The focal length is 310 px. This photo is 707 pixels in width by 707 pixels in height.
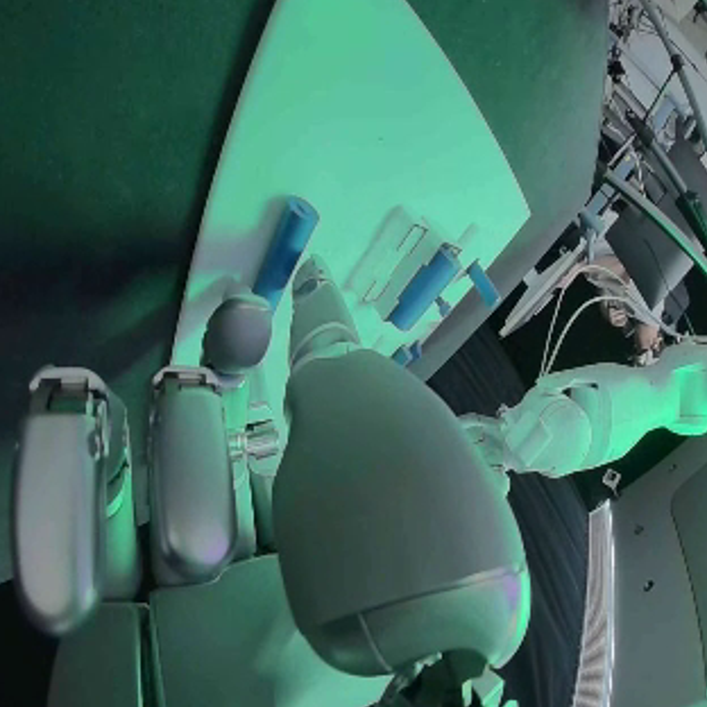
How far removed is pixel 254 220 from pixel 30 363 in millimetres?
109

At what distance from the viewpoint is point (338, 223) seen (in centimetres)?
14.9

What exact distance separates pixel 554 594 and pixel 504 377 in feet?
4.45

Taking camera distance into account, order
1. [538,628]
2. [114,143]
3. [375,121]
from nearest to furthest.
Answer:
[114,143] < [375,121] < [538,628]

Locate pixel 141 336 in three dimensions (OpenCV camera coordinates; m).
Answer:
(-0.095, -0.007, 0.116)

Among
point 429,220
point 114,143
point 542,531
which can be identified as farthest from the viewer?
point 542,531

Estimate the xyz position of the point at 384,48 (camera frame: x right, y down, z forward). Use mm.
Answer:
(15, -91, 94)

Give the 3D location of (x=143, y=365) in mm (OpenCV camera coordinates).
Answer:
(-104, 4, 129)

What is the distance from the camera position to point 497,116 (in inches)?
6.61

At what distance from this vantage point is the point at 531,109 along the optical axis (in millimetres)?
187

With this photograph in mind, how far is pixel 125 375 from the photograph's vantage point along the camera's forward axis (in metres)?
0.12

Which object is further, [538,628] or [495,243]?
[538,628]

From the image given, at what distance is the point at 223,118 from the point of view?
0.08 metres

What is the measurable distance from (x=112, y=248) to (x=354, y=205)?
11.0cm

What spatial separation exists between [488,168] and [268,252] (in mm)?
177

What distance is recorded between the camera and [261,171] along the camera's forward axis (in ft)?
0.33

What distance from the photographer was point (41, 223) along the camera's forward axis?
0.06 metres

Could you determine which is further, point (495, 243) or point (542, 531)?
point (542, 531)

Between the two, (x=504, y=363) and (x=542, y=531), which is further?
(x=504, y=363)

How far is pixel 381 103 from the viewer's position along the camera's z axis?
0.369ft

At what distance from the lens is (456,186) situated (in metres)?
0.20

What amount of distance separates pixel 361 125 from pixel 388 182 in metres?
0.04

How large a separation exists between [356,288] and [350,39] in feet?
0.42
